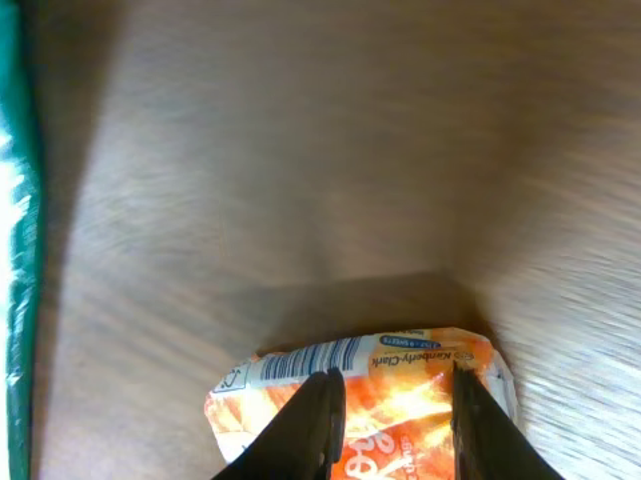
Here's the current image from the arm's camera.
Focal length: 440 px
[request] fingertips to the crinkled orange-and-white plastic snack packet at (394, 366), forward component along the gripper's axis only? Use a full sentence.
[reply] The gripper's remaining advance to be level with the crinkled orange-and-white plastic snack packet at (394, 366) is 0.6 centimetres.
